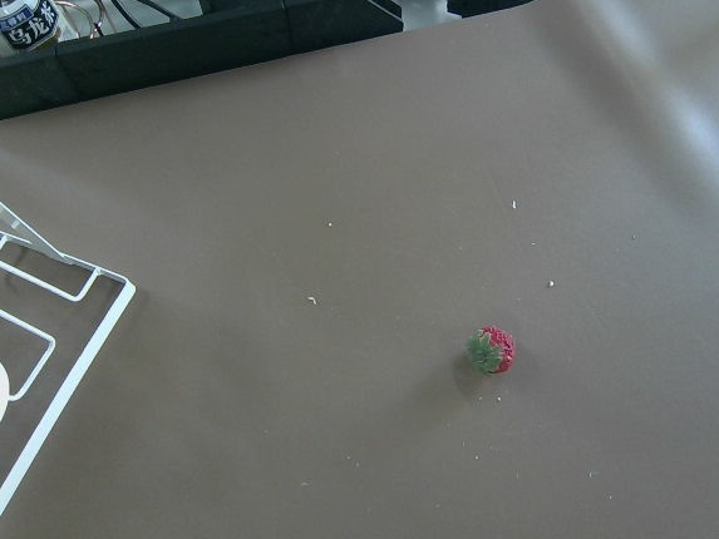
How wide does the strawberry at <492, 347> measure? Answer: 0.032 m
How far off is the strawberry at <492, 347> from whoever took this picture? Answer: 0.383 m
